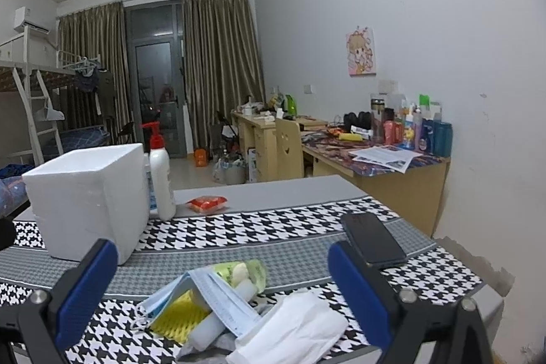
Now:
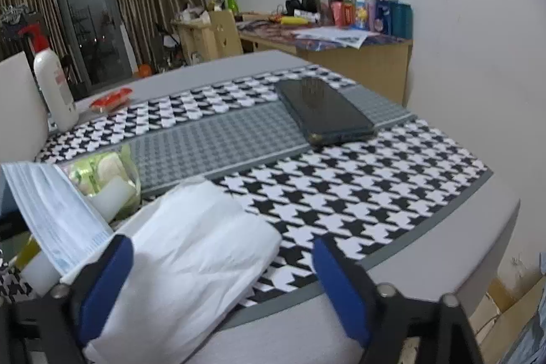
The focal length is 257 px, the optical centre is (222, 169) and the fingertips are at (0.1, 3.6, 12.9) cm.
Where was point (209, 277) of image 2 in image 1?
[314, 341]
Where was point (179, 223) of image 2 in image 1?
[298, 313]
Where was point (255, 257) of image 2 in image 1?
[335, 333]
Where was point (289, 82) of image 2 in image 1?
[351, 215]
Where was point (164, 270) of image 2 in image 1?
[292, 336]
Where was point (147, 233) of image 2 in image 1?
[281, 317]
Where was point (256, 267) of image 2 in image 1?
[335, 338]
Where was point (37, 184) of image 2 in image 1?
[210, 282]
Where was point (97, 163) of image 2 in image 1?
[232, 268]
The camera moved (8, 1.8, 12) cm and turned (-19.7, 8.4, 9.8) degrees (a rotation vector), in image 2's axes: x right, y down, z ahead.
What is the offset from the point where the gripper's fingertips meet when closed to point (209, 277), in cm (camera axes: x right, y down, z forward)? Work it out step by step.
Same point in image 1: (314, 341)
Lens distortion: too large to triangulate
Depth by eye ≈ 11.8 cm
Right of the camera ≈ -0.6 cm
Down from the camera ≈ 5.3 cm
From the fingertips = (right, down, depth) - fingertips = (-0.6, 5.3, 11.8) - (0.1, 3.6, 12.9) = (-0.7, 1.7, -1.1) cm
Would closing now pinch that exact spot? maybe
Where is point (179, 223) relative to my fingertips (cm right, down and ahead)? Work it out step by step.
Same point in image 1: (298, 313)
Lens distortion: too large to triangulate
Depth by eye ≈ 13.8 cm
Right of the camera = (x - centre x) · depth / focal length = (179 - 222) · 13.8 / 257 = -2.3 cm
Down from the camera = (y - centre y) · depth / focal length = (223 - 169) · 13.8 / 257 = 2.9 cm
From the fingertips = (right, down, depth) - fingertips = (-2.3, 2.9, 13.8) - (0.1, 3.6, 12.9) = (-2.4, -0.7, 0.9) cm
Would closing now pinch that exact spot? maybe
